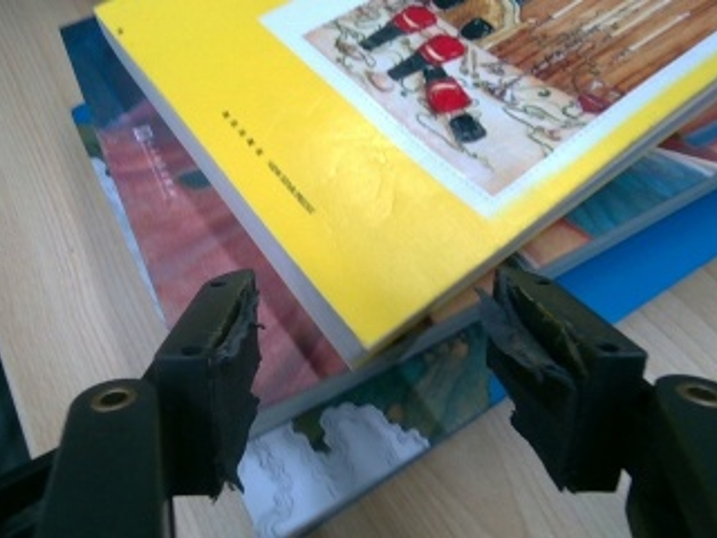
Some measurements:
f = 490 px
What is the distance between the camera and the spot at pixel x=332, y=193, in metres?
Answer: Maybe 0.119 m.
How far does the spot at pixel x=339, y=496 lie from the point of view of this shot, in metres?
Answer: It's roughly 0.117 m from the lens.
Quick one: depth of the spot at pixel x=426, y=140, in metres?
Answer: Its depth is about 0.126 m.
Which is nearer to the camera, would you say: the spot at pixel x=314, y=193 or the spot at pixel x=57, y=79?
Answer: It looks like the spot at pixel x=314, y=193 is nearer.
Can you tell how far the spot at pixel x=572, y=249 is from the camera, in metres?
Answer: Roughly 0.130 m from the viewpoint.
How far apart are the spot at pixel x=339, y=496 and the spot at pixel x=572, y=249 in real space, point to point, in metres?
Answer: Estimated: 0.086 m.
